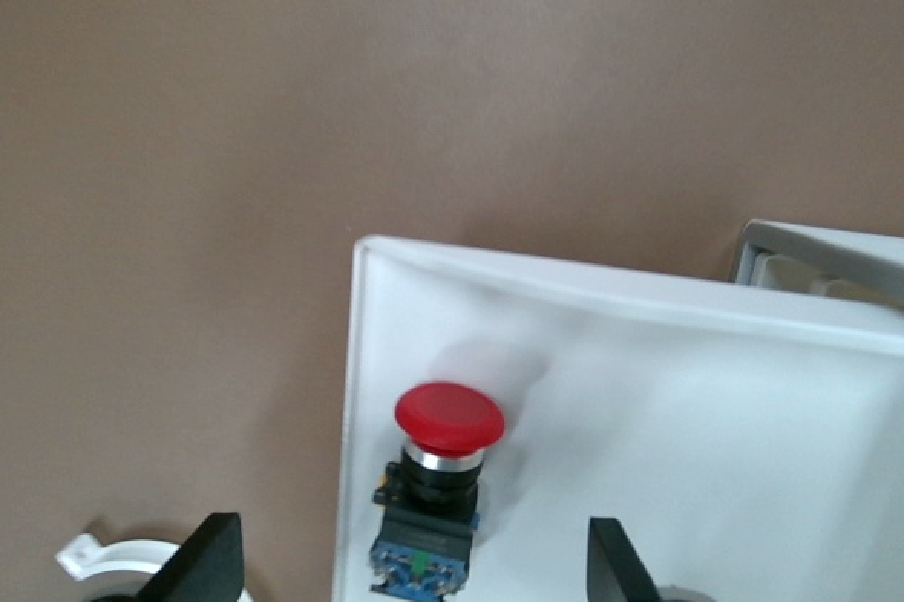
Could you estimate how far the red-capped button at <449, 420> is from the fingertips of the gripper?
4.7 cm away.

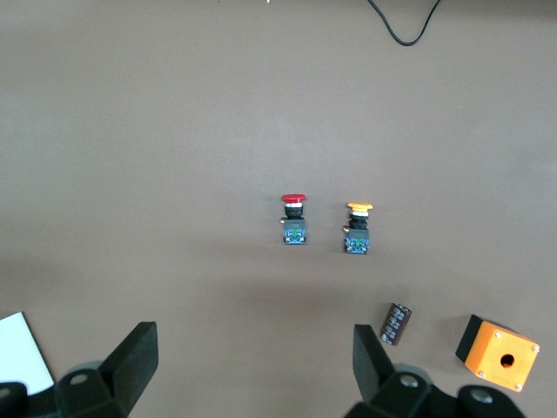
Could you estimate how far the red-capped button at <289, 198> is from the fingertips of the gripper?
37.3 cm away.

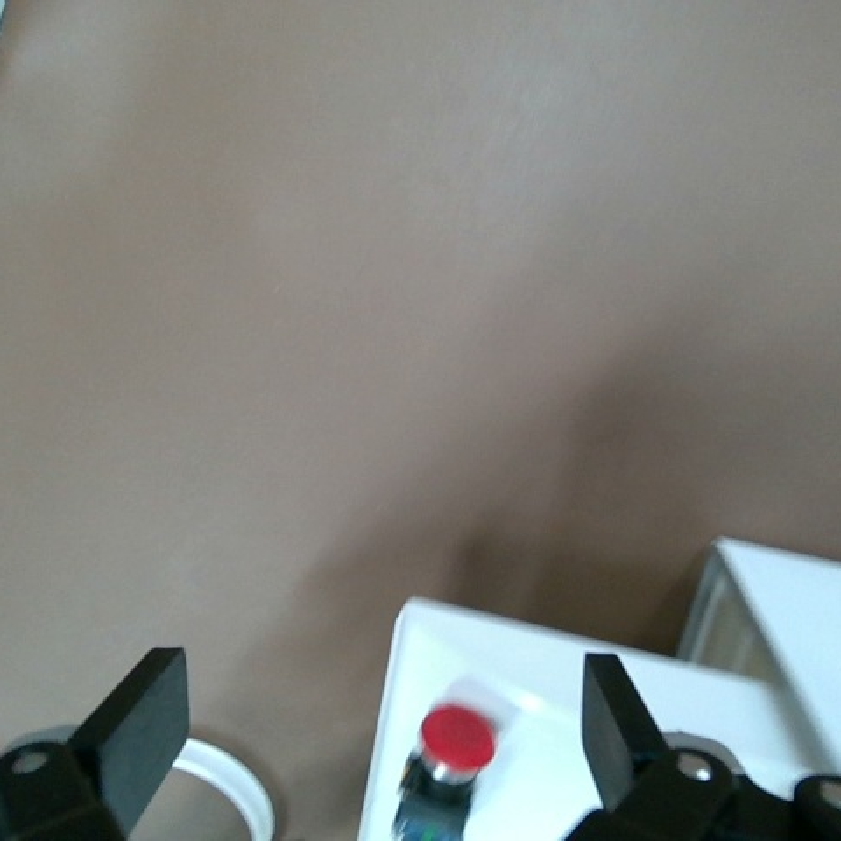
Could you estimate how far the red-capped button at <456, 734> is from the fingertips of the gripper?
19.7 cm away.

